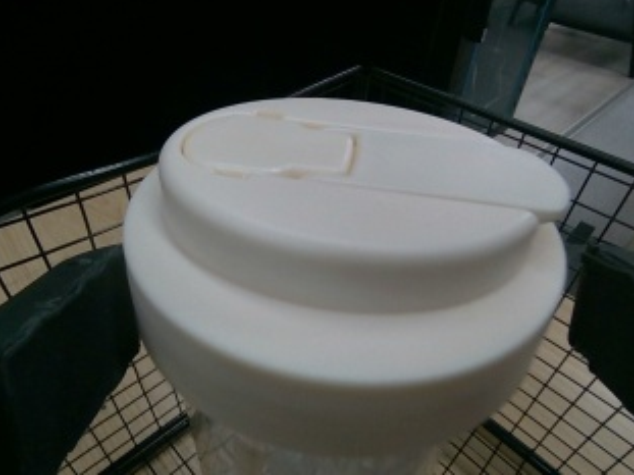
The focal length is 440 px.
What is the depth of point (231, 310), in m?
0.07
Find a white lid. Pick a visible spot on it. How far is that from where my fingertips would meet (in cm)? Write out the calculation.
Where the fingertips would meet: pixel (350, 255), depth ≈ 11.2 cm
White lid: pixel (343, 245), depth ≈ 6.3 cm
Forward = object depth - fingertip depth = 6.3 - 11.2 = -4.9 cm
Right of the fingertips ≈ -0.5 cm
Down from the fingertips ≈ -0.4 cm
Straight-line distance = √(forward² + right² + down²) = √((-4.9)² + (-0.5)² + (-0.4)²) = 4.9 cm
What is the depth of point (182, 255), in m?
0.07
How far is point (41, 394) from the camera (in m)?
0.06
